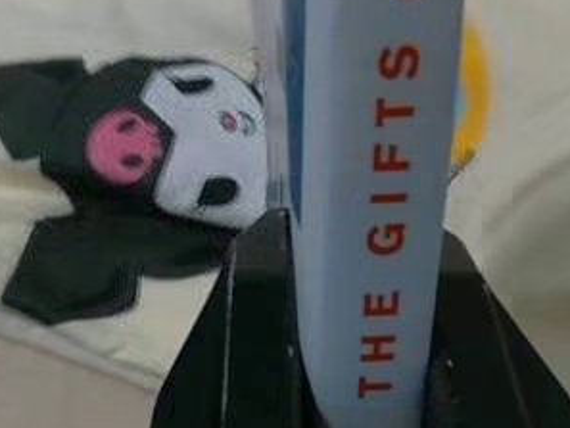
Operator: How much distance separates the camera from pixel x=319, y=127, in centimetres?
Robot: 6 cm
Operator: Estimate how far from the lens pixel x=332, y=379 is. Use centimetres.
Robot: 7 cm
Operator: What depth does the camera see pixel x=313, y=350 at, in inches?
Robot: 3 in
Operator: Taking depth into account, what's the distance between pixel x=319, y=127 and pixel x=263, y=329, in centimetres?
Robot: 2 cm
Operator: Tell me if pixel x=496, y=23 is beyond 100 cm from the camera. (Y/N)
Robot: N
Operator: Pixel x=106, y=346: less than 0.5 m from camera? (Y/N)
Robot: Y
